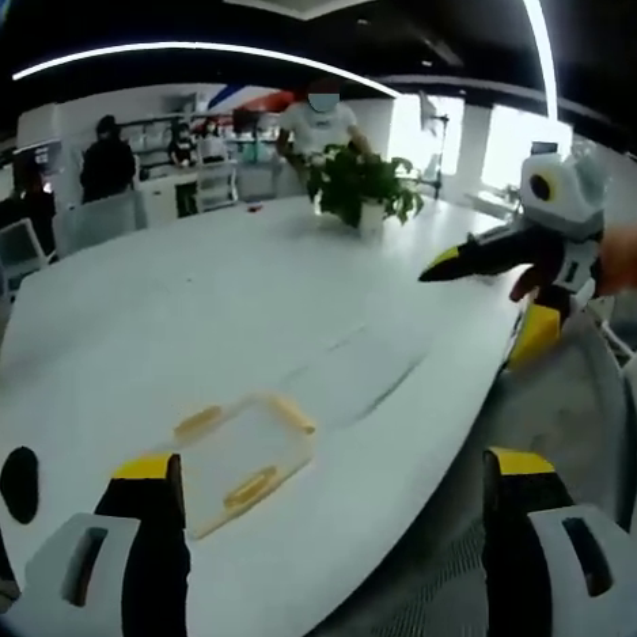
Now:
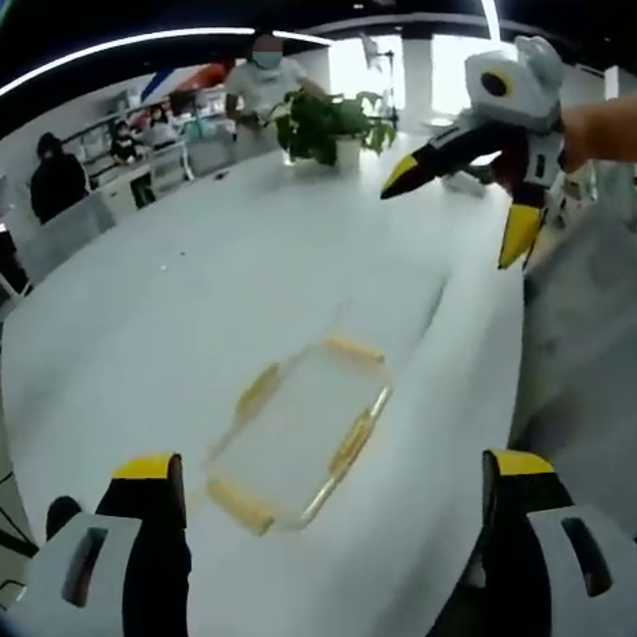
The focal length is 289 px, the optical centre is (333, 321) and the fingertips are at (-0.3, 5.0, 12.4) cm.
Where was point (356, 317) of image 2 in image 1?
[307, 384]
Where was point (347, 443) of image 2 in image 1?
[242, 489]
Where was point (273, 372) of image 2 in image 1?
[216, 412]
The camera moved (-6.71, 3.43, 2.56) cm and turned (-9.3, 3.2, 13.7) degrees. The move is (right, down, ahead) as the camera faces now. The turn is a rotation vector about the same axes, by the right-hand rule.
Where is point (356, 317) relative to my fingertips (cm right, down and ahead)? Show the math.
In image 1: (307, 384)
Lens distortion: small
With the camera's turn undone = (307, 384) rotated by (9.3, -3.2, -13.7) degrees = (301, 343)
Disparity in x = 301 - 356 = -55 px
Pixels from centre = 301 - 333 = -32 px
Depth = (focal length * move right - pixels from centre * move ahead) / disparity = (289 * (-6.71) - (-32) * 2.56) / (-55) = (-1939.19 - (-81.92)) / (-55) = -1857.27 / (-55) = 33.8 cm
Right of the camera = (x - centre x) * depth / focal length = (356 - 333) * 33.8 / 289 = 2.7 cm
Down from the camera = (y - centre y) * depth / focal length = (317 - 321) * 33.8 / 289 = -0.5 cm
Offset = (right, down, depth) - fingertips = (2.7, -0.5, 33.8) - (-0.3, 5.0, 12.4) = (3.0, -5.5, 21.4) cm
Between the fingers? no
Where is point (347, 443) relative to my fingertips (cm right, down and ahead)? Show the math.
In image 1: (242, 489)
Lens distortion: too large to triangulate
Estimated depth: about 20.1 cm
Right of the camera: about 1.0 cm
Down from the camera: about 9.0 cm
Offset = (right, down, depth) - fingertips = (1.0, 9.0, 20.1) - (-0.3, 5.0, 12.4) = (1.3, 4.0, 7.7) cm
Between the fingers? no
